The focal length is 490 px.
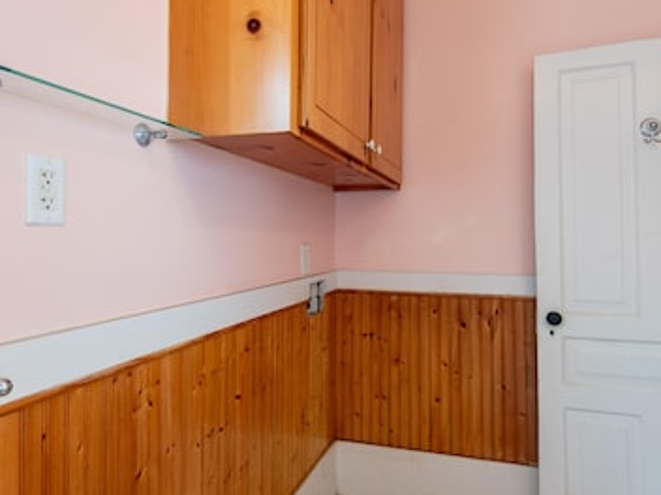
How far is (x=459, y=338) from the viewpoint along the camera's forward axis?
2.14m

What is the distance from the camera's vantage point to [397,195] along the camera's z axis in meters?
2.25

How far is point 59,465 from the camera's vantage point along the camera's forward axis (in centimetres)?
87

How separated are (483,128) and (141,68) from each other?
152 centimetres

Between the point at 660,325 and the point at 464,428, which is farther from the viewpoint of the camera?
the point at 464,428

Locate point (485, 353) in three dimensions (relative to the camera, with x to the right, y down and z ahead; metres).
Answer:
(0.66, 0.45, 2.10)

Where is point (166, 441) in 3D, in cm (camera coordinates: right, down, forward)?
(-38, 44, 114)

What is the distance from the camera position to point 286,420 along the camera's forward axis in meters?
1.79

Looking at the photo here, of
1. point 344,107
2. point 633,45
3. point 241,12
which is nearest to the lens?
point 241,12

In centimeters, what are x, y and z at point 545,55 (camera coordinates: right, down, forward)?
(86, -77, 191)

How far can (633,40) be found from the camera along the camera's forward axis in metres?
1.87

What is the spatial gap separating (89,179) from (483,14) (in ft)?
6.09

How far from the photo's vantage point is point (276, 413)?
172cm

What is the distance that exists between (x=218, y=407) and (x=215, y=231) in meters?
0.48

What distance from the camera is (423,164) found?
7.21ft

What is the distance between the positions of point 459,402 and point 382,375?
1.15 feet

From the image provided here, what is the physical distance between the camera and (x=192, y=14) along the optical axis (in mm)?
1092

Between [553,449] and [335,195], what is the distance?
1.39 meters

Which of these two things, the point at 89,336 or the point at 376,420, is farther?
the point at 376,420

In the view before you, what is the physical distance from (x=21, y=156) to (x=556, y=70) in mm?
1832

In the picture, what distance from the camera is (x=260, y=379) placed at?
1591 millimetres

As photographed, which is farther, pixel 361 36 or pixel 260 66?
pixel 361 36

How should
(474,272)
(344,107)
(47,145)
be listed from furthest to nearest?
(474,272), (344,107), (47,145)
